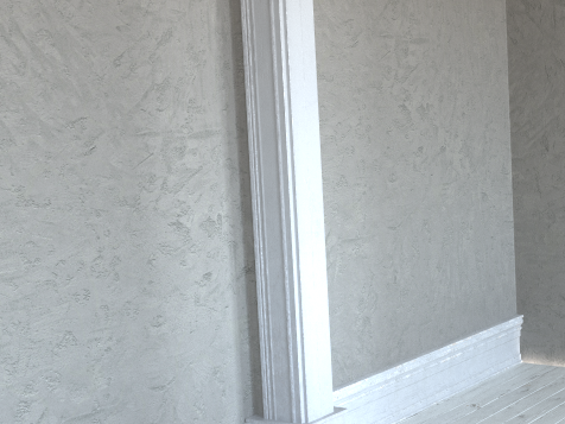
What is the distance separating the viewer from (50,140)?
12.1 ft

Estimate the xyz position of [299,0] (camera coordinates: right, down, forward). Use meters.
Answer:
(0.07, -0.84, 4.21)

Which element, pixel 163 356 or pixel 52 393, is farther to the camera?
pixel 163 356

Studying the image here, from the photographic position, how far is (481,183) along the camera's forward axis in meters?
5.91

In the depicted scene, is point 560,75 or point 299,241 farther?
point 560,75

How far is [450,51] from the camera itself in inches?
222

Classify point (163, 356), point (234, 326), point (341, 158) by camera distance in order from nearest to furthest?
point (163, 356), point (234, 326), point (341, 158)

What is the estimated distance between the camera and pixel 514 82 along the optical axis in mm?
6107

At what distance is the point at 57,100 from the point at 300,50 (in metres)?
1.01

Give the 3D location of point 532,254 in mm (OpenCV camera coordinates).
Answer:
(1485, 257, 6150)

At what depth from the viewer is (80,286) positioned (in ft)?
12.4

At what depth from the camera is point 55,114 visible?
3.70 meters

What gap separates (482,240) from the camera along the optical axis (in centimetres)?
593

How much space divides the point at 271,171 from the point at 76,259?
0.88 meters

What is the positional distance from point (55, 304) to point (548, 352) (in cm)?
342

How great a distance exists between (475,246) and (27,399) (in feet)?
9.76

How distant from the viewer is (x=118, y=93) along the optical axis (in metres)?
3.90

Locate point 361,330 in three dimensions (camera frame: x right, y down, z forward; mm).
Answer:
(379, 570, 5052)

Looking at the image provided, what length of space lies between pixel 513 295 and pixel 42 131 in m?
3.46

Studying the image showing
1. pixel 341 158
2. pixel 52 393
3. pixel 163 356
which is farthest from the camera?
pixel 341 158

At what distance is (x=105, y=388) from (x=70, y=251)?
52 centimetres

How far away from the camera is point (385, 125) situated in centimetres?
517

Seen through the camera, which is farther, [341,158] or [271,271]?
[341,158]
